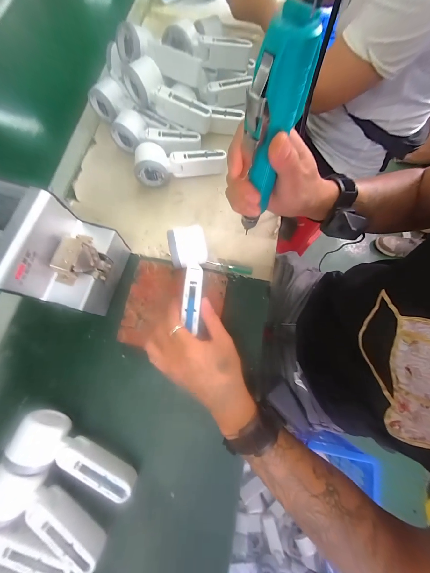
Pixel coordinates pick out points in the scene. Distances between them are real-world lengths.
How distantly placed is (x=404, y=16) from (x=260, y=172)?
400 mm

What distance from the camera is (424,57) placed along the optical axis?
1.250ft

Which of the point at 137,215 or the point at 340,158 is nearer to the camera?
the point at 137,215

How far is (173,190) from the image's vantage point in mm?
428

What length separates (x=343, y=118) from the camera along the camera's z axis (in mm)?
565

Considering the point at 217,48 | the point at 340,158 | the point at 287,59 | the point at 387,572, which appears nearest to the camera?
the point at 287,59

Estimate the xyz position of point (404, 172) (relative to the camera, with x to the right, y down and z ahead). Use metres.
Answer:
(0.285, -0.172, 0.334)

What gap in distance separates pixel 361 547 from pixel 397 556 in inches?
1.12

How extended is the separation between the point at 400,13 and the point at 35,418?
78.0 centimetres

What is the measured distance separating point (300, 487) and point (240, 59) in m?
0.696

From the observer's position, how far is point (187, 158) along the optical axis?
1.298 feet

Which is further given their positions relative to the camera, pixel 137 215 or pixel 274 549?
pixel 274 549

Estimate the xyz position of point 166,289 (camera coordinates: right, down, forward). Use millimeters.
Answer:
(-75, 5, 340)

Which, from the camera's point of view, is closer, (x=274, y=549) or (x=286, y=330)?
(x=286, y=330)

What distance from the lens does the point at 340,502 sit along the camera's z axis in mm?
235

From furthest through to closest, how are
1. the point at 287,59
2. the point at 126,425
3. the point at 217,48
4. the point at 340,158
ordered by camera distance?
the point at 340,158 → the point at 217,48 → the point at 126,425 → the point at 287,59

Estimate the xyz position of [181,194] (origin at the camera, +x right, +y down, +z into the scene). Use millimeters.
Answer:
(-65, -178, 427)

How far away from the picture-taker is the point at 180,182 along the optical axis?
1.412ft

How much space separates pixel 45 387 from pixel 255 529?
31.09 inches

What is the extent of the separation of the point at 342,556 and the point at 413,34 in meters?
0.694

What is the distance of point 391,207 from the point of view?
1.042 ft

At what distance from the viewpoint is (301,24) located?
13.0cm

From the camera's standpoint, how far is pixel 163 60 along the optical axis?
0.390m
